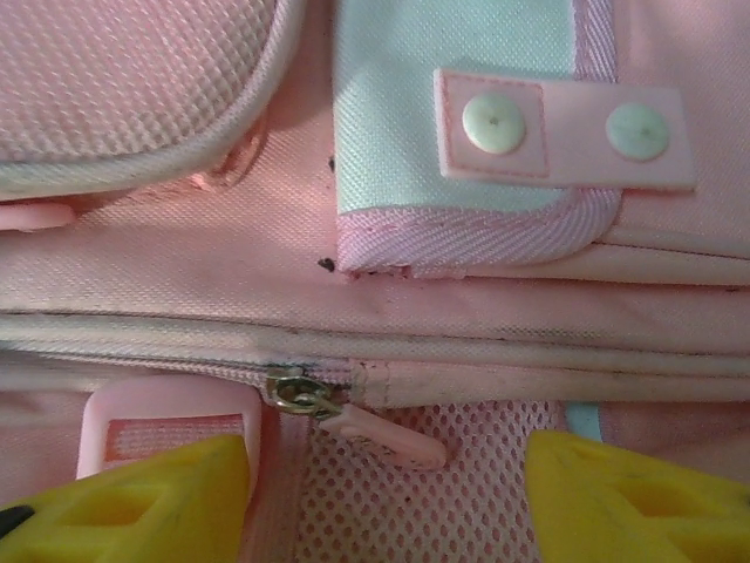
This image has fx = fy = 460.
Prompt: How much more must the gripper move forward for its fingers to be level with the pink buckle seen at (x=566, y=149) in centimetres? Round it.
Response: around 3 cm

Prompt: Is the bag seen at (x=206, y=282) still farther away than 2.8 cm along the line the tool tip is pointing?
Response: no

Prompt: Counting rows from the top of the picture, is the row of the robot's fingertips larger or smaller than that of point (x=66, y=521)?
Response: smaller

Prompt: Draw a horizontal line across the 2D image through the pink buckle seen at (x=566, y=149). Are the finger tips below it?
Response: yes

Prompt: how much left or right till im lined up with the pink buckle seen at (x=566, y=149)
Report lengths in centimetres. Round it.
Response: right by 4 cm

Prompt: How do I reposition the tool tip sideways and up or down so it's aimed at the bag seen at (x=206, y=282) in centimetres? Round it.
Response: left by 3 cm, up by 3 cm

